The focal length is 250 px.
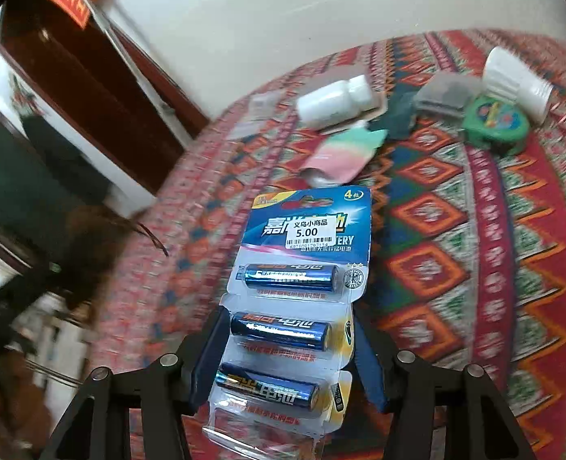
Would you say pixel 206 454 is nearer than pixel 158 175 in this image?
Yes

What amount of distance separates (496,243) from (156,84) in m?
1.015

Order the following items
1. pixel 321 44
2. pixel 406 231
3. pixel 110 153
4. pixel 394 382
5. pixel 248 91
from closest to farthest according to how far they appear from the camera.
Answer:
pixel 394 382, pixel 406 231, pixel 321 44, pixel 248 91, pixel 110 153

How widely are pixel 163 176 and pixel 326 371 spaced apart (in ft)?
5.725

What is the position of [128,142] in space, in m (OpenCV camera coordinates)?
(-0.979, -0.575, 1.311)

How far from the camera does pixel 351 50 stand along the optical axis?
46.4 cm

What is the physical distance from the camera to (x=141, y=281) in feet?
1.158

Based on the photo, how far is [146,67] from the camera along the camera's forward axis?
67.1cm

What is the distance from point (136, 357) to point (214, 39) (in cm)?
79.5

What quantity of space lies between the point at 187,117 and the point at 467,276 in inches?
38.91

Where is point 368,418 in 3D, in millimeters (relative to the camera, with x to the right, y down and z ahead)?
(41, 89, 90)

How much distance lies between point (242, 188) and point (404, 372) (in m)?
0.283

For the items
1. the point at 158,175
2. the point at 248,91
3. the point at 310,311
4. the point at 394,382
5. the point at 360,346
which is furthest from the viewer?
the point at 158,175

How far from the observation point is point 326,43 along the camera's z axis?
50.0 cm

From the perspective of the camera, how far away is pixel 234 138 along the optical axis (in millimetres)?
458

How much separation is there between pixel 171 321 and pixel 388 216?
24.1 cm

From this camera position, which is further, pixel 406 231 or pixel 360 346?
pixel 406 231

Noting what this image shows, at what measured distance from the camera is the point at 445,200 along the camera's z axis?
13.4 cm

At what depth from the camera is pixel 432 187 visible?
0.145 m

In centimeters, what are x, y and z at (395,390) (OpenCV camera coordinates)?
(3.3, 4.7, 5.8)

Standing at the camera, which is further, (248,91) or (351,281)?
(248,91)

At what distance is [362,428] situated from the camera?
0.288 feet

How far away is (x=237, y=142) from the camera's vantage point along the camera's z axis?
16.95 inches
